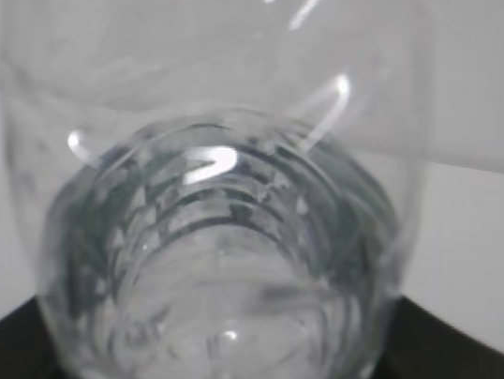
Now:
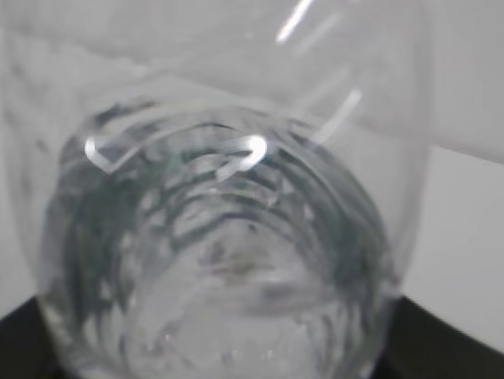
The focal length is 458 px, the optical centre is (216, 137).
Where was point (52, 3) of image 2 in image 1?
[52, 60]
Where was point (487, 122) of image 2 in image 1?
out of view
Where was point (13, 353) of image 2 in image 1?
on the gripper
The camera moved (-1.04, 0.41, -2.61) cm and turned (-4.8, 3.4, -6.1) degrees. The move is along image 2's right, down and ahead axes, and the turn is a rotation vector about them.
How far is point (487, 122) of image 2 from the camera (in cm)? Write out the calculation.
Same point in image 1: out of view, so can't triangulate
Depth ≈ 45.4 cm
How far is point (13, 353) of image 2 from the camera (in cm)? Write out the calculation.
Same point in image 1: it moves with the camera, so can't triangulate
Depth ≈ 6.5 cm
